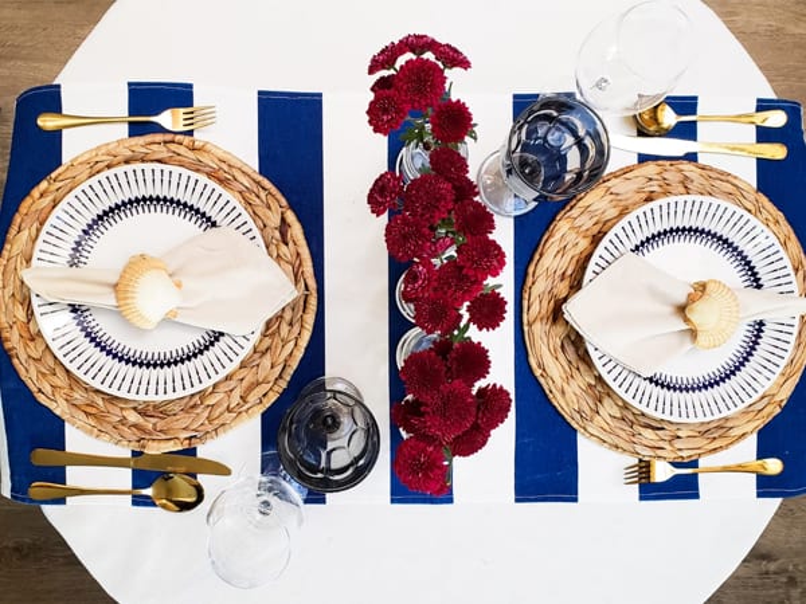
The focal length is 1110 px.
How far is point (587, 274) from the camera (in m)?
1.27
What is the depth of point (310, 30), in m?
1.32
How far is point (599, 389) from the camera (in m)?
1.29
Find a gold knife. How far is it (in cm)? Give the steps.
Position in the image: (130, 462)
Edge pixels: (31, 457), (230, 470)
Span in the image = sqrt((230 - 31)^2 + (470 - 457)^2) = 199 px
True span: about 23.0 cm
Depth = focal length * true span / span in the image = 1110 * 23.0 / 199 = 128.3 cm
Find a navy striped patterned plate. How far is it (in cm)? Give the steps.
Position in the image: (110, 242)
Edge pixels: (135, 164), (137, 397)
Span in the image = sqrt((137 - 135)^2 + (397 - 164)^2) = 233 px
True span: about 26.2 cm
Depth = focal length * true span / span in the image = 1110 * 26.2 / 233 = 124.8 cm
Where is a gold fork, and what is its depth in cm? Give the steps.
Position in the image: (161, 118)
Edge pixels: (36, 121), (214, 117)
Span in the image = sqrt((214 - 36)^2 + (121 - 117)^2) = 178 px
True span: about 20.5 cm
Depth = focal length * true span / span in the image = 1110 * 20.5 / 178 = 127.8 cm
